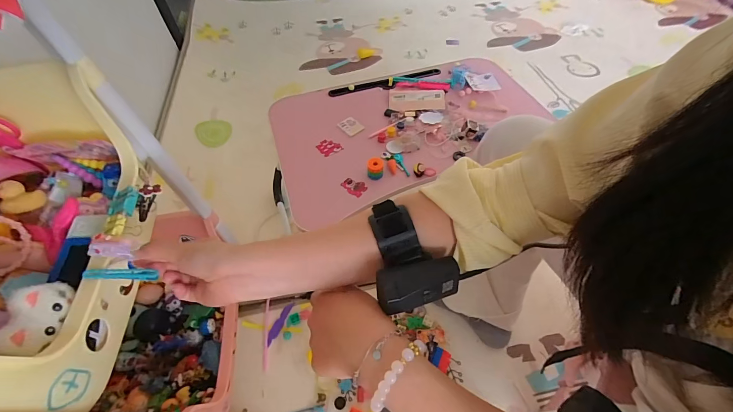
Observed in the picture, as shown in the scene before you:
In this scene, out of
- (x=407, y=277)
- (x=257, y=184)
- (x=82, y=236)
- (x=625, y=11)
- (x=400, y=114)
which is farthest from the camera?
(x=625, y=11)

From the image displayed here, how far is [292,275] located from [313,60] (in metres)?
1.240

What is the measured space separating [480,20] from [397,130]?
1.112 meters

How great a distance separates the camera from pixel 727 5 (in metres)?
1.362

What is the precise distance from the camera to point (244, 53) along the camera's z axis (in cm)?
132.3

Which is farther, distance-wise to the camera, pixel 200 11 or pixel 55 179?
pixel 200 11

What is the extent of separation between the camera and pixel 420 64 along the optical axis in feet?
4.416

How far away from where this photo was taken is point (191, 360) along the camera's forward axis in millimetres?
555

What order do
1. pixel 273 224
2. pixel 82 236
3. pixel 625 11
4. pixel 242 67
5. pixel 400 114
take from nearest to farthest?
1. pixel 82 236
2. pixel 400 114
3. pixel 273 224
4. pixel 242 67
5. pixel 625 11

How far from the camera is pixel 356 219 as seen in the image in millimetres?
299

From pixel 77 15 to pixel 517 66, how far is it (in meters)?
1.575

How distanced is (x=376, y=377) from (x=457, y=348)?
1.680 feet

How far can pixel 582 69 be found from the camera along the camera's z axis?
121.6cm

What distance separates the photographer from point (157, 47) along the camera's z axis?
1327 mm

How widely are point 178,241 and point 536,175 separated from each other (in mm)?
620

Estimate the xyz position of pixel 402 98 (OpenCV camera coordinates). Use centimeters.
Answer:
(8.1, -24.5, 73.2)

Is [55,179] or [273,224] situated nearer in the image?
[55,179]

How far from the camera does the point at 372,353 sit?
8.97 inches

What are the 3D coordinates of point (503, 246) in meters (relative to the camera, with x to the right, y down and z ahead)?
(0.111, 0.033, 0.261)

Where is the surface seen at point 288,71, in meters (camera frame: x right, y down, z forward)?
(-0.311, -0.531, 1.276)

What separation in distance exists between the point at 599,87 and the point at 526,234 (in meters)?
1.297

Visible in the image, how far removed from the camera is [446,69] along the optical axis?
2.615ft

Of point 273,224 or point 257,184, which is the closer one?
point 273,224
